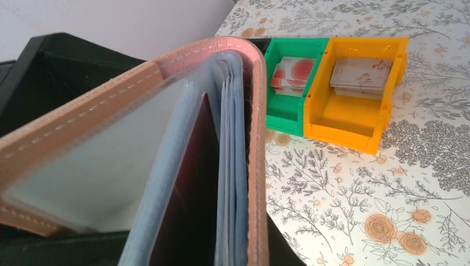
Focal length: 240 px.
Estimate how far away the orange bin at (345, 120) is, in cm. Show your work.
True size ≈ 18.1 cm
Edges: (337, 143), (369, 38)
Apparent size = √((369 − 337)² + (143 − 38)²) = 110 px
Depth = focal length × true size / apparent size = 240 × 18.1 / 110 = 39.5 cm
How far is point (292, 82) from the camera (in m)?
0.475
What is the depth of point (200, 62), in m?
0.076
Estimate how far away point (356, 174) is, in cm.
39.2
